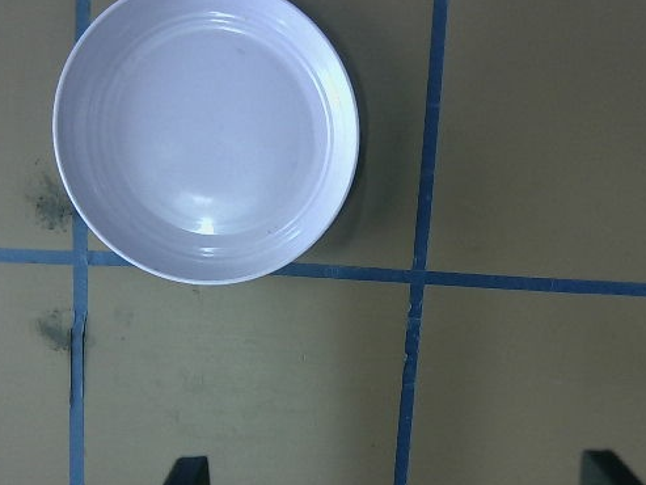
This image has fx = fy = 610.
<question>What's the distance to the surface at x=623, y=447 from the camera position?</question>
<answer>45.3 centimeters.</answer>
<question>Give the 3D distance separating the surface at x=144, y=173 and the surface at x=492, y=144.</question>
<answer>24.5 centimeters.</answer>
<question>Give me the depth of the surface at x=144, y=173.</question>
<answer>42.7 centimeters.</answer>
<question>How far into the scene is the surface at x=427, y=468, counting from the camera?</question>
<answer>45.6 centimeters.</answer>
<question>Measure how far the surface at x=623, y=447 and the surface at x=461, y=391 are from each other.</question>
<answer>13.4 centimeters.</answer>
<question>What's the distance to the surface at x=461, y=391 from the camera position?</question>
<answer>44.9 centimeters.</answer>
